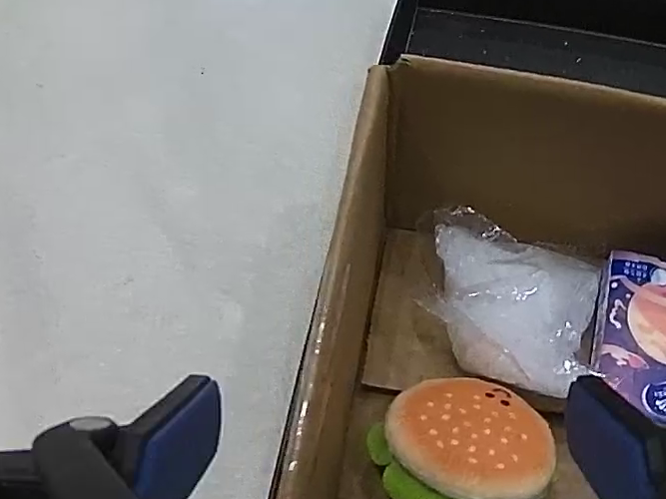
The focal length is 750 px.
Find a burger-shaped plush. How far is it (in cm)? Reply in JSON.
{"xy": [457, 449], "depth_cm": 22.3}
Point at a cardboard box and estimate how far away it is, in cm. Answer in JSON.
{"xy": [602, 170], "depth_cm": 25.1}
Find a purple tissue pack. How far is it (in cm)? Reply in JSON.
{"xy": [663, 318], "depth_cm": 25.6}
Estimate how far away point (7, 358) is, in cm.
28.1
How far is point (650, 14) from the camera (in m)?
0.36
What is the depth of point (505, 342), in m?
0.24
